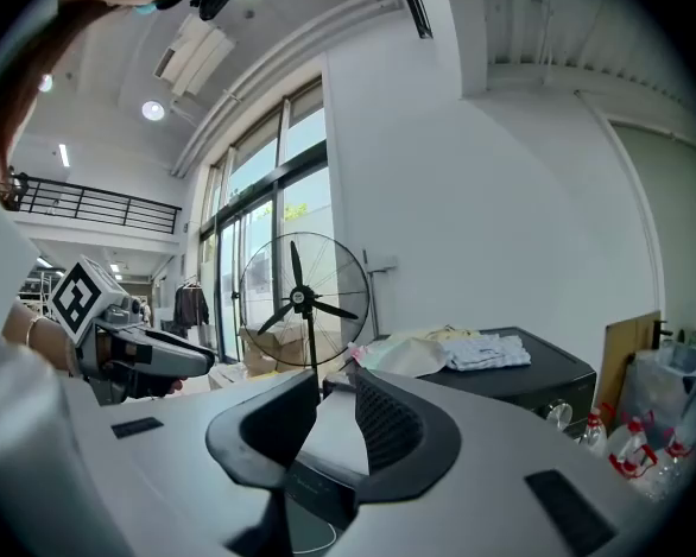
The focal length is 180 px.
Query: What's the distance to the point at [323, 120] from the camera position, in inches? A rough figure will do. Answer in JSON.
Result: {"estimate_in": 70}
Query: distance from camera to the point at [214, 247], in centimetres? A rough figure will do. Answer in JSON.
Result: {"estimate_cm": 265}
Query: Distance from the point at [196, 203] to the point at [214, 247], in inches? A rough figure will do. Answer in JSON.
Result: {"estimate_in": 55}
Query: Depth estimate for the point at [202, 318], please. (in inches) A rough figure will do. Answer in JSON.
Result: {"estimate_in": 96}
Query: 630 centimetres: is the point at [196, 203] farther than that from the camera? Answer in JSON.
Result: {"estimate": false}
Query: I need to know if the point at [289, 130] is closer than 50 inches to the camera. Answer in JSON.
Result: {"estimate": false}
